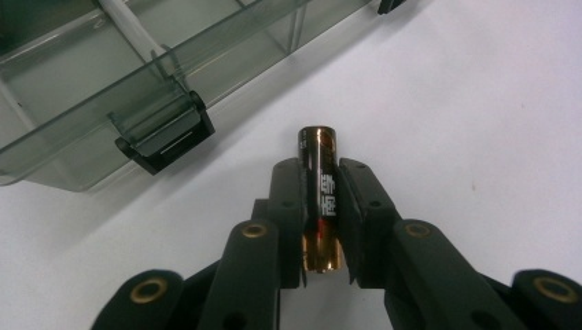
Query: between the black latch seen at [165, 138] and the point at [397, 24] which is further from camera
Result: The point at [397, 24]
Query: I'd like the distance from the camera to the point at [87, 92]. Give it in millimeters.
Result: 113 mm
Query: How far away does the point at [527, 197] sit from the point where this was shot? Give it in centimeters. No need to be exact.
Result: 13 cm
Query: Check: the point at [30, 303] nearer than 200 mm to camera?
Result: Yep
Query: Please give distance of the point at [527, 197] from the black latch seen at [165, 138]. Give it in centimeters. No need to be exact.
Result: 15 cm
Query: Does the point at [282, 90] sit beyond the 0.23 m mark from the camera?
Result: Nope
